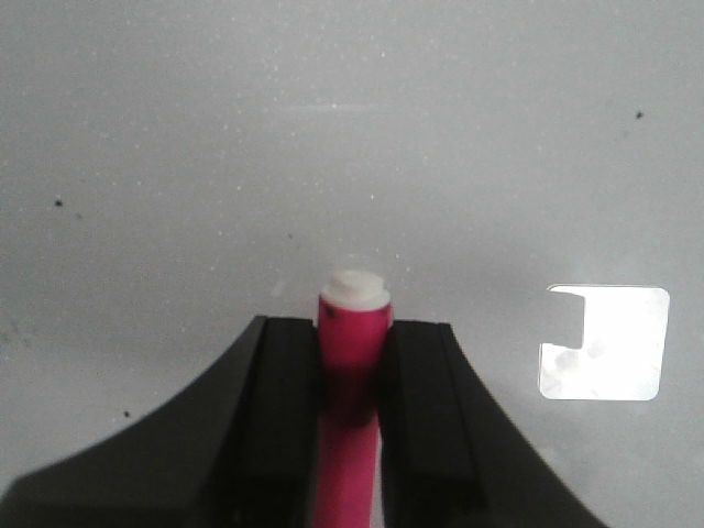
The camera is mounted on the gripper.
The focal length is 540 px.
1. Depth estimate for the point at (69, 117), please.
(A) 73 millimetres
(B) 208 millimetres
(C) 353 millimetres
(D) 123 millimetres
(D) 123 millimetres
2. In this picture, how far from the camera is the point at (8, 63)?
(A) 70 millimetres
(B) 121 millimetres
(B) 121 millimetres
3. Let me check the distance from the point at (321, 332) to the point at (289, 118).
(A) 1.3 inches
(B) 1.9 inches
(B) 1.9 inches
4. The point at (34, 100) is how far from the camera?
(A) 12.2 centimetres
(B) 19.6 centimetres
(A) 12.2 centimetres
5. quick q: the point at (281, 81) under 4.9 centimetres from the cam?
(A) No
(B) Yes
(A) No
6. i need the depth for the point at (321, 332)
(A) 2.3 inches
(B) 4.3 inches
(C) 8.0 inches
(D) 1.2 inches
(B) 4.3 inches
